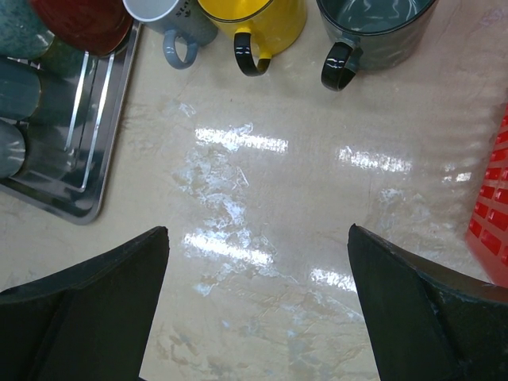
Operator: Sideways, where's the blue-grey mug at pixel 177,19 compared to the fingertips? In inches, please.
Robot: Left by 2.9 in
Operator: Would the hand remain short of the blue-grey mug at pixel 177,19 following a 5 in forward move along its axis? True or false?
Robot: True
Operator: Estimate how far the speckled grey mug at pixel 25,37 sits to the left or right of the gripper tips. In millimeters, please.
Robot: Left by 301 mm
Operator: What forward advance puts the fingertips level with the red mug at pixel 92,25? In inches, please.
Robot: 11.8 in
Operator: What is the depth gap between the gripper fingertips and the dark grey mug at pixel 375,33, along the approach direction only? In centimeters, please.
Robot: 14.4 cm
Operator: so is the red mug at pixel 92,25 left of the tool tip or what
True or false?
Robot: True
